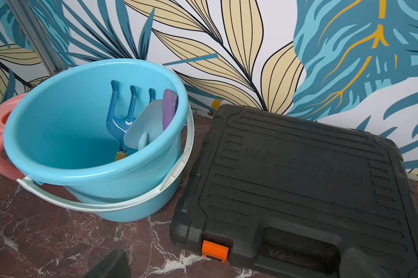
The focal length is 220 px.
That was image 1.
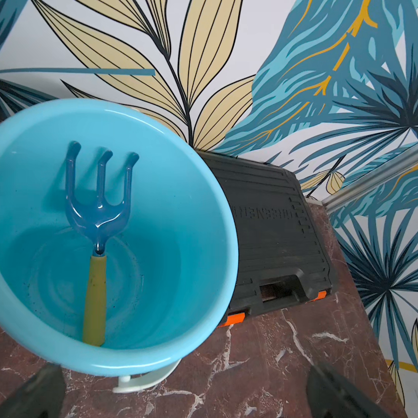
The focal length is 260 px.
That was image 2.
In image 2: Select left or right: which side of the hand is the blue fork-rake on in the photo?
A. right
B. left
B
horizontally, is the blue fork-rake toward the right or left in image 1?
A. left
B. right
A
